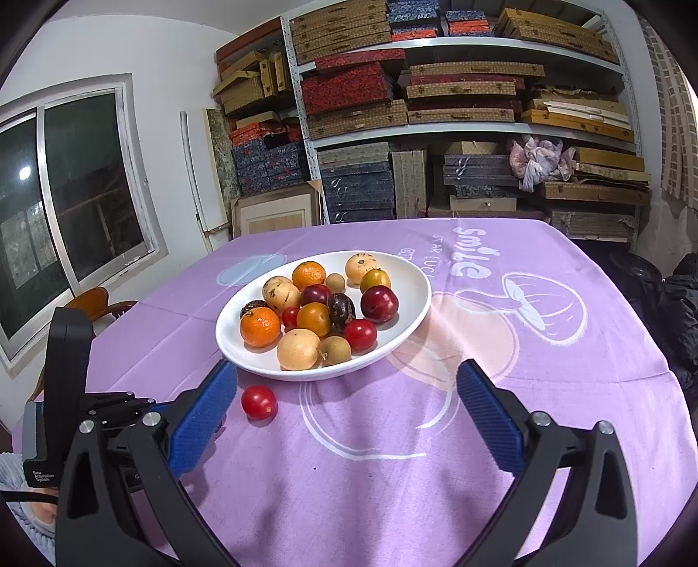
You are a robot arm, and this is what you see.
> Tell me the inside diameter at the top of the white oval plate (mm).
about 247 mm
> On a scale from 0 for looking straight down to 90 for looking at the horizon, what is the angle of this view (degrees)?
about 63°
